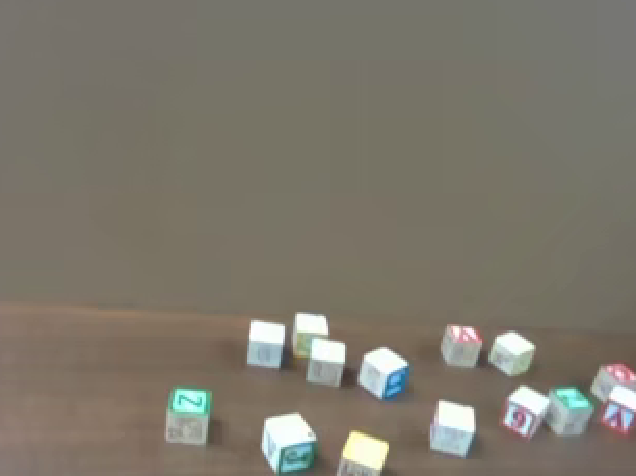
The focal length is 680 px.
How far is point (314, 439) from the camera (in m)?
0.50
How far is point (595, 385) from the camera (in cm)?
66.2
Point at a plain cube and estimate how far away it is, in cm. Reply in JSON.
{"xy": [285, 437], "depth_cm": 49.4}
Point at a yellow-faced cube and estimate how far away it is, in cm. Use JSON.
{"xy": [364, 447], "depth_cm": 49.5}
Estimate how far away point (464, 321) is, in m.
0.74
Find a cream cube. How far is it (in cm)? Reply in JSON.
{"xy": [512, 350], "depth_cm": 66.0}
